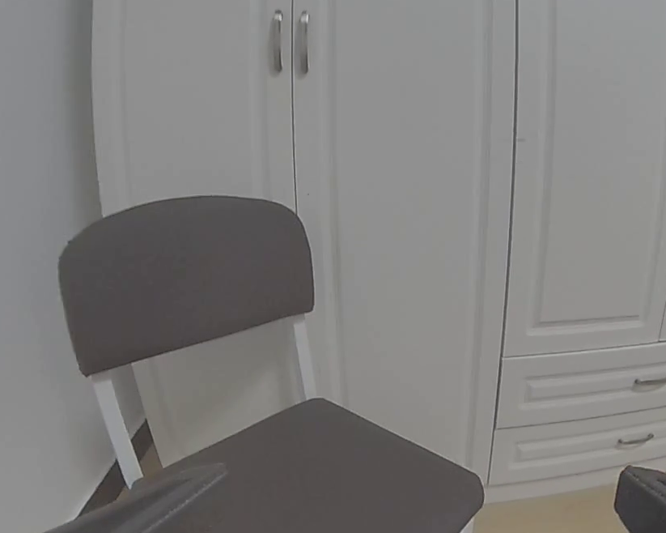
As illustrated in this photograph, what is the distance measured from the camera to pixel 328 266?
31.35 inches

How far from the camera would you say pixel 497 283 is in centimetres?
77.8

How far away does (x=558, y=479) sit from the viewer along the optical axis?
905 millimetres

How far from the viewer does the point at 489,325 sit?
2.630 ft

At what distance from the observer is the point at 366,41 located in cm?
68.0

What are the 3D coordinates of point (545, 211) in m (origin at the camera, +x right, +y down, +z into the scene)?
(0.400, -0.109, 0.731)

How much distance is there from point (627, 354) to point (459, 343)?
407 mm

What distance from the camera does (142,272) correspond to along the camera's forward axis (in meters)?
0.549

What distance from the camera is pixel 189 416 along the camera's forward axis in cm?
90.9

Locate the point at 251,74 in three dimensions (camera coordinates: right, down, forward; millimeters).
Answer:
(-152, -335, 713)

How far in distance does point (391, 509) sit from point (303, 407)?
0.284 m

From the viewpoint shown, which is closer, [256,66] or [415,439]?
[256,66]

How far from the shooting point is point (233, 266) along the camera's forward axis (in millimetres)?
635

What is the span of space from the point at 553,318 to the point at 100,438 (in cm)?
117.6

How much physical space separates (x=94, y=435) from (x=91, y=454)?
51mm

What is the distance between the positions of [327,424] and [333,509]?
18.7 centimetres

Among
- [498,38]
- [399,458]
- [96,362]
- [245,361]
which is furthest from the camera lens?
[245,361]

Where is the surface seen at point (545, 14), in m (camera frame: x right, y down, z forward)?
(0.369, -0.466, 0.630)

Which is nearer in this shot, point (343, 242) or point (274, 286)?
point (274, 286)

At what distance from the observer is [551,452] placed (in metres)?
0.879

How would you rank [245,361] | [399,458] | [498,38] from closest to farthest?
[399,458] < [498,38] < [245,361]

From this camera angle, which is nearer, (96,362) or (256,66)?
(96,362)

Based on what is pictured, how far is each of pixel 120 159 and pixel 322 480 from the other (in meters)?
0.670
